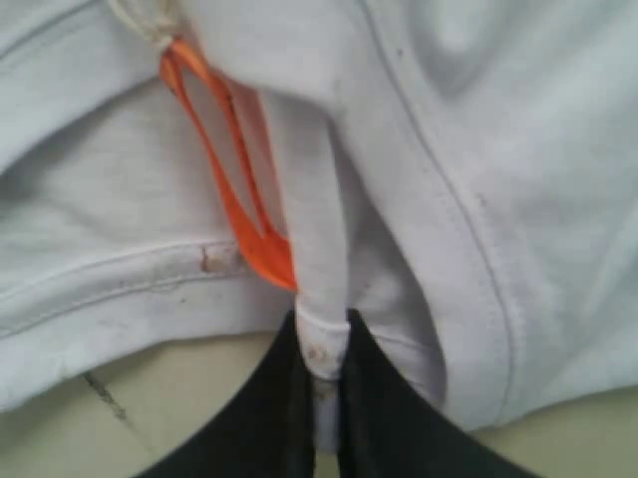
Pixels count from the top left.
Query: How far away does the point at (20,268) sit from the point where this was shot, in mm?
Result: 115 millimeters.
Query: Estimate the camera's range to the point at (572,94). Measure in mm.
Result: 115 millimeters.
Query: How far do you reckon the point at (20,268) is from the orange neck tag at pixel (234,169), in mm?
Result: 55 millimeters.
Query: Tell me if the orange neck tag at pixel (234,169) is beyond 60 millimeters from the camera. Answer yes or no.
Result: Yes.
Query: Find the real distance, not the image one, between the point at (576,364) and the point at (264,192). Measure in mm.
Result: 93 millimeters.
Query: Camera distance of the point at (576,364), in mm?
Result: 129 millimeters.
